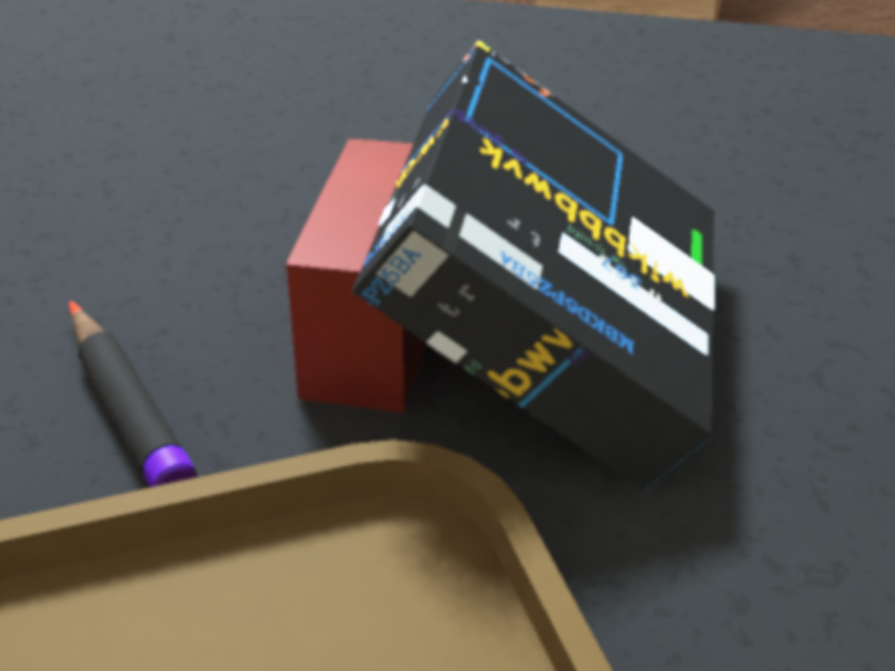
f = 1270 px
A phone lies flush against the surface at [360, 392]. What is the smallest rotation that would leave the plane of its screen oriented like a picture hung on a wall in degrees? 0
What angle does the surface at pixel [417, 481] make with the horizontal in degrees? 90
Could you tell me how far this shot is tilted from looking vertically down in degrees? 53
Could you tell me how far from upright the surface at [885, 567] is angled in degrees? 90
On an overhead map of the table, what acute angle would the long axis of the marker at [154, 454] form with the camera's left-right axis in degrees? 59
